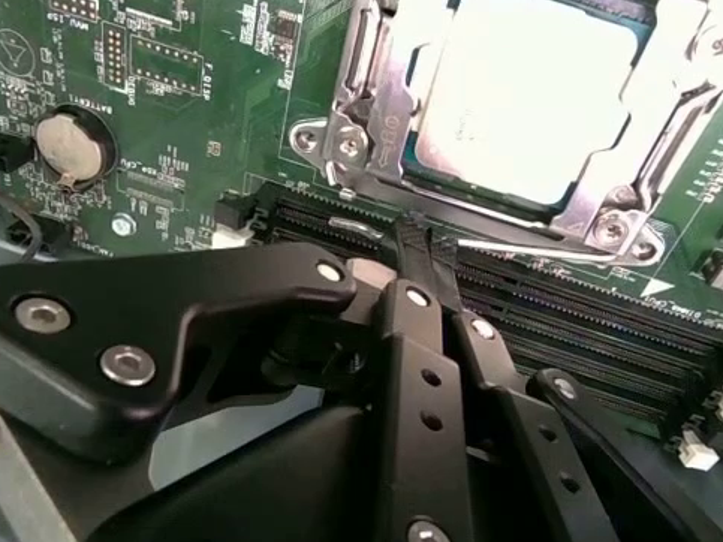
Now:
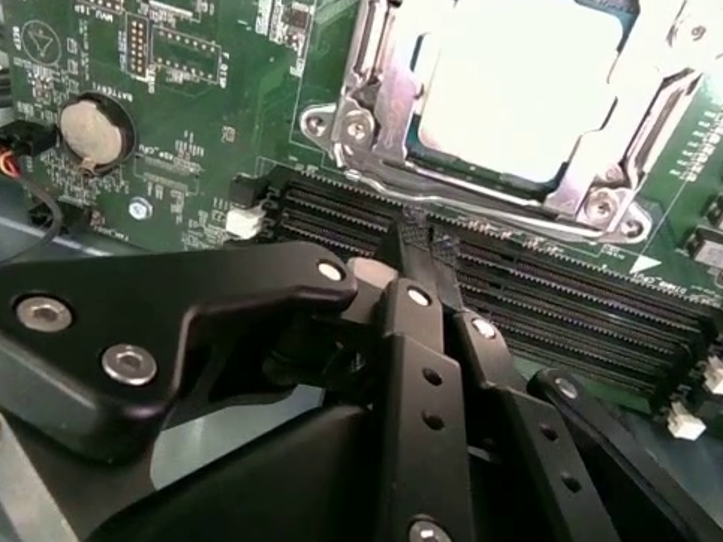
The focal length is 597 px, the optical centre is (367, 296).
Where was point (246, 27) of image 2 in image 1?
[230, 37]
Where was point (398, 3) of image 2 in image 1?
[393, 12]
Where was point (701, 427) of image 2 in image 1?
[714, 458]
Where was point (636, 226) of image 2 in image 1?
[649, 248]
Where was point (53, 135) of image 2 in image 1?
[30, 148]
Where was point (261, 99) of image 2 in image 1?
[247, 113]
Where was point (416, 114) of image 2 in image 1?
[413, 131]
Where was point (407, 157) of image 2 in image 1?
[404, 176]
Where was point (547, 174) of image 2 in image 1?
[553, 196]
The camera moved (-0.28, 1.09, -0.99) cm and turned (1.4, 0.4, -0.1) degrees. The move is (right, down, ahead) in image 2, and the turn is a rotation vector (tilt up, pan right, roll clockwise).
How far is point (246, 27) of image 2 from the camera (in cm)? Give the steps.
Same point in image 1: (230, 37)
Lens distortion: small
Corrected for the turn = (230, 37) rotated by (-1.4, -0.4, 0.1) degrees = (227, 54)
Parallax in y = 54 - 27 = 27 px
Pixels from centre = 54 - 296 = -242 px
Depth = (focal length · move down - pixels from centre · move ahead) / parallax = (597 · 1.09 - (-242) · (-0.99)) / 27 = (650.73 - 239.58) / 27 = 411.15 / 27 = 15.2 cm
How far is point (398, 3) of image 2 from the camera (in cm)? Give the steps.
Same point in image 1: (393, 12)
Lens distortion: small
Corrected for the turn = (393, 12) rotated by (-1.4, -0.4, 0.1) degrees = (389, 30)
Parallax in y = 30 - 3 = 27 px
Pixels from centre = 30 - 296 = -266 px
Depth = (focal length · move down - pixels from centre · move ahead) / parallax = (597 · 1.09 - (-266) · (-0.99)) / 27 = (650.73 - 263.34) / 27 = 387.39 / 27 = 14.3 cm
